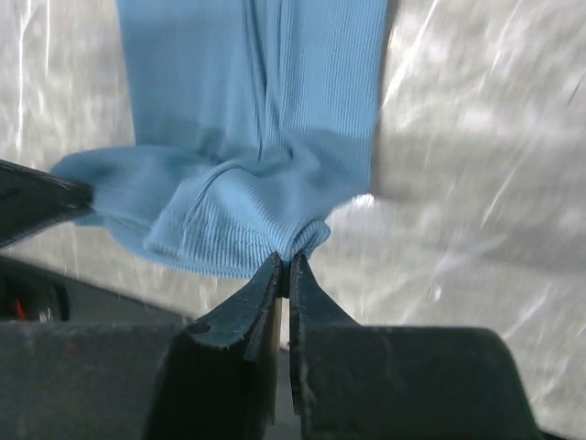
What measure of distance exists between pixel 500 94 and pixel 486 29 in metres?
0.031

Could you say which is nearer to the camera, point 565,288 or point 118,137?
point 565,288

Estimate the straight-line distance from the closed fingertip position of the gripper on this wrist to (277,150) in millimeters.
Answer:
89

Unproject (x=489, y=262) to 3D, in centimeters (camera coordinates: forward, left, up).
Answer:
(19.9, -10.6, -2.5)

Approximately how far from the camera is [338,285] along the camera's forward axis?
240mm

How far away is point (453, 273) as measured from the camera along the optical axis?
20.8 cm

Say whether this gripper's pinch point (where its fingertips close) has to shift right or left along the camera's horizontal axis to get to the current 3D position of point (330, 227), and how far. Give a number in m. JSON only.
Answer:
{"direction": "right", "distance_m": 0.025}

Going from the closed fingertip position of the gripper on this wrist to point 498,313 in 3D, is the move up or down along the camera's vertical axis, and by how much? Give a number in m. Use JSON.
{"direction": "down", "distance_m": 0.036}

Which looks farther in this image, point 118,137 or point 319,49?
point 118,137

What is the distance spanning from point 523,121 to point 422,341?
7.16 inches

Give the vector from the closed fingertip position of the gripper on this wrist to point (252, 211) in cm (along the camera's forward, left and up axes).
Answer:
(0.2, 1.5, 2.1)

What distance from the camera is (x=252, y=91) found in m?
0.215

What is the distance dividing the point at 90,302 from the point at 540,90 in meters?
0.393

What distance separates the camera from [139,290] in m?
0.318

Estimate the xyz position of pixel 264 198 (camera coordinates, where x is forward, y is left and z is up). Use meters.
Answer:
(0.152, 0.015, 0.008)

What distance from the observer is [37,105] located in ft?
0.988

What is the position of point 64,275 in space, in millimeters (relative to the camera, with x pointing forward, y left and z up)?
(355, 235, -57)

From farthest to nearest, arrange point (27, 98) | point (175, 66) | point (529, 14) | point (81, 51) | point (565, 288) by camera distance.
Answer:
point (27, 98) → point (81, 51) → point (175, 66) → point (565, 288) → point (529, 14)

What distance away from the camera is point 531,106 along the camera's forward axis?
0.171 meters

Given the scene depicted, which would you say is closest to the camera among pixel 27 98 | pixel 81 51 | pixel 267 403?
pixel 267 403

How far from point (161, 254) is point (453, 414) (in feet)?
0.599

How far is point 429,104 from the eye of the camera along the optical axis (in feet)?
0.617

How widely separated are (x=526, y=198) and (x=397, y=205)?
0.213 ft

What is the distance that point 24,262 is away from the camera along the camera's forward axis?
376mm

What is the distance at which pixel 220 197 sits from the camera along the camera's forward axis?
6.40 inches

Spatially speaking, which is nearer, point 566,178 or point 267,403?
point 267,403

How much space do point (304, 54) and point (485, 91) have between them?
0.315 ft
